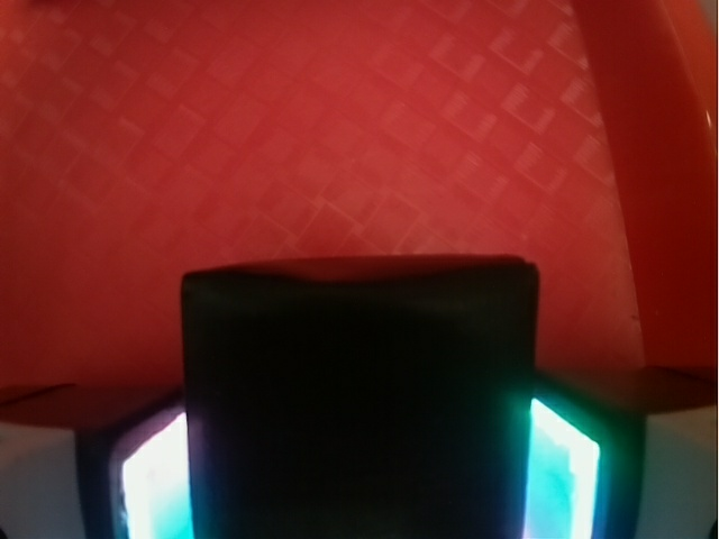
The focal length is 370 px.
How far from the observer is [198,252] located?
79 mm

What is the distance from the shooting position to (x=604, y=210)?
8.1 centimetres

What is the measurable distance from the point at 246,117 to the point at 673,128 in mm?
96

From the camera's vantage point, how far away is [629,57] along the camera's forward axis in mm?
77

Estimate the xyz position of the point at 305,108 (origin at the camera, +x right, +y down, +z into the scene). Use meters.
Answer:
(-0.008, -0.036, 0.080)

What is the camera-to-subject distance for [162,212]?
0.079 m

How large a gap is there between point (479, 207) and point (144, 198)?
7.3cm

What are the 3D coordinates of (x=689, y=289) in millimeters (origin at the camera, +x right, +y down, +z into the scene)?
(78, 3, 76)

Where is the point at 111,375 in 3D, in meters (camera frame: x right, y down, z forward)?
(-0.050, 0.022, 0.078)

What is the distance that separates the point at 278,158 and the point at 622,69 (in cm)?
8.2

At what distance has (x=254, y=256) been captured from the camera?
79 millimetres

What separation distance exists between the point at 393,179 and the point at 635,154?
0.056m

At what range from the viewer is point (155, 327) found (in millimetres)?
78

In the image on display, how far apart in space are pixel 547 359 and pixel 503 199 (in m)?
0.037

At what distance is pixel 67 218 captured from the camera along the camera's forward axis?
7.8 cm

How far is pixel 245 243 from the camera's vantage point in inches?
3.11

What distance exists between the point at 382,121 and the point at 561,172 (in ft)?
0.137

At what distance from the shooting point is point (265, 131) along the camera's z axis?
0.260 feet
